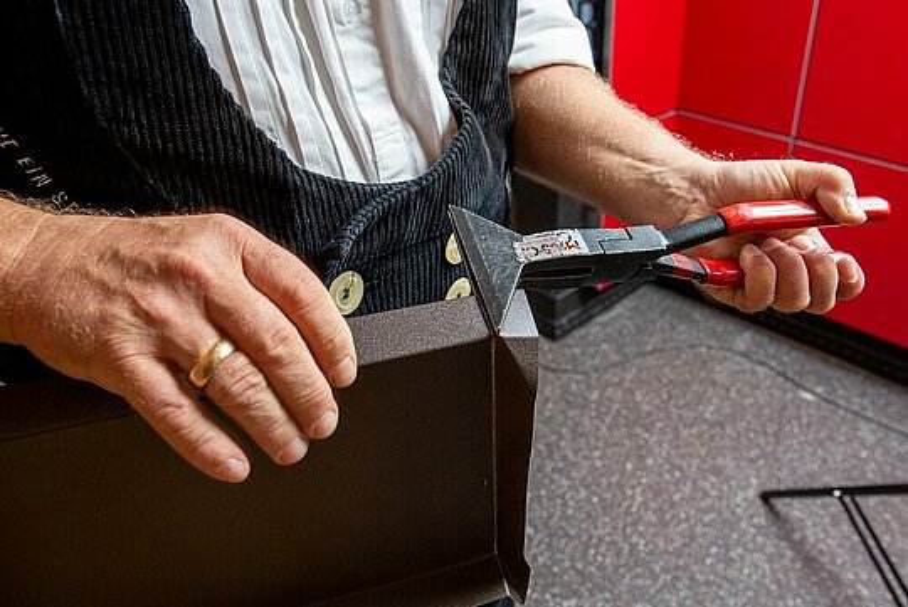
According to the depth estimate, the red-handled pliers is 748 millimeters from the camera.
